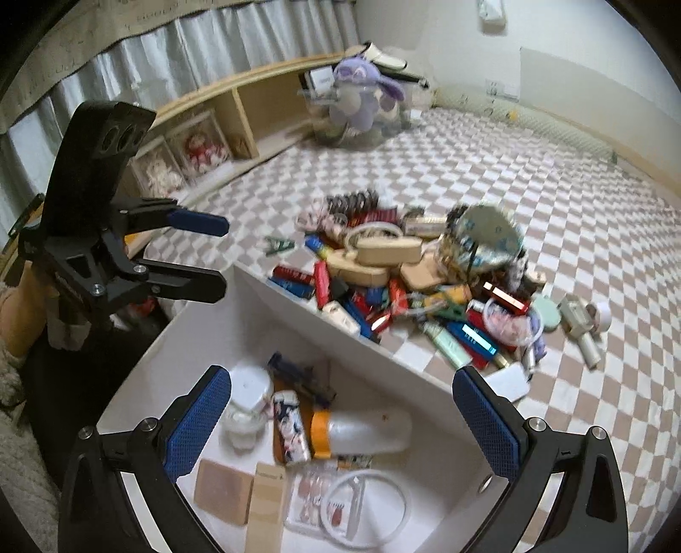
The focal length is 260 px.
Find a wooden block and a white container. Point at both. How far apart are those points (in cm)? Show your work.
Wooden block: pixel (377, 250), depth ~ 33.2 cm
White container: pixel (377, 431), depth ~ 19.9 cm
Difference across the image ~ 17.1 cm
Depth difference = 33.2 - 19.9 = 13.3 cm
Distance = sqrt(difference across the image**2 + depth difference**2) = sqrt(17.1**2 + 13.3**2) = 21.7 cm
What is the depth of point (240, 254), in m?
0.45
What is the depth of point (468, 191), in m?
0.51
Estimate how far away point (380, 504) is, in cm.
18.4
